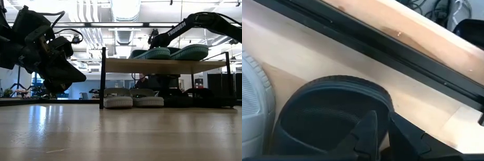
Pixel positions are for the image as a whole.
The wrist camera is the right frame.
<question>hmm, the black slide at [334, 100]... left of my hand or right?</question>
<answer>Left.</answer>
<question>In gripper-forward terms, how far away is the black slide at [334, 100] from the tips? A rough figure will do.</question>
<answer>0.04 m along the approach axis.</answer>
